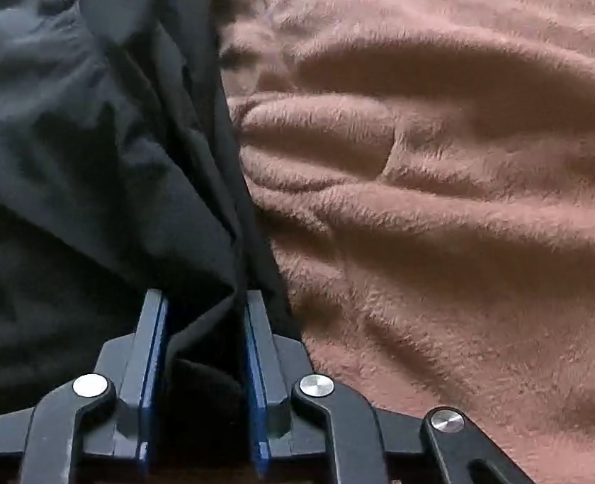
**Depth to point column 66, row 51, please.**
Roughly 17.4 cm

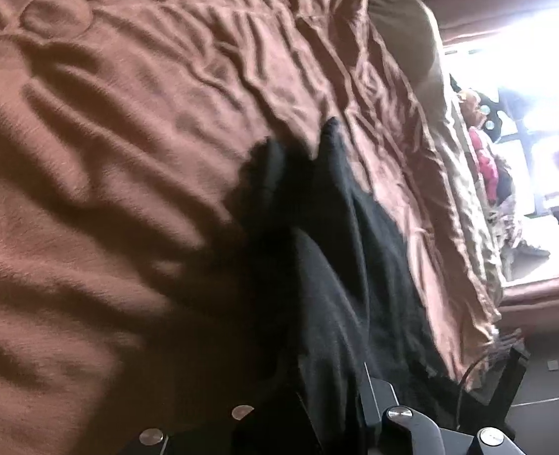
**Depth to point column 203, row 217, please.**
Roughly 18.4 cm

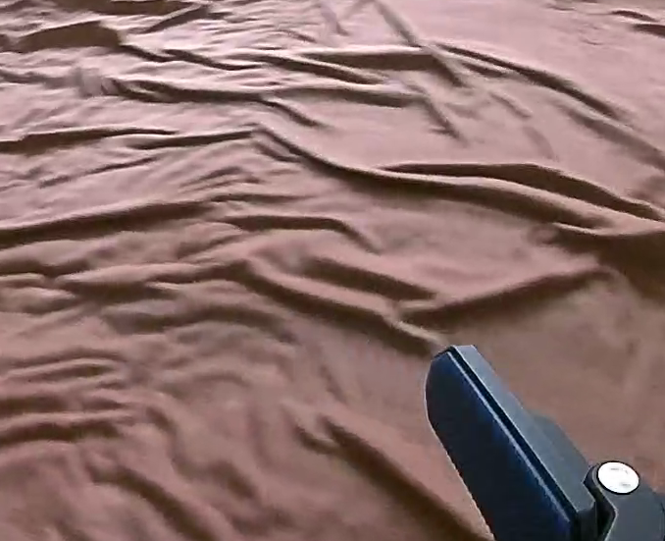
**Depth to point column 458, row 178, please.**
Roughly 42.8 cm

